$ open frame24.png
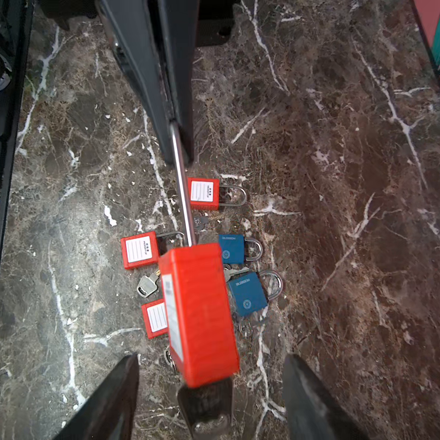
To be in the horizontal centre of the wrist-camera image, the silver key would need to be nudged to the right.
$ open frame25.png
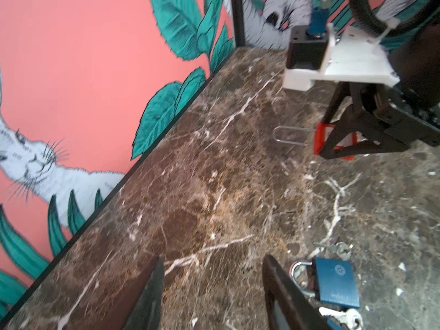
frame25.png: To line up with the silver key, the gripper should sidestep right.
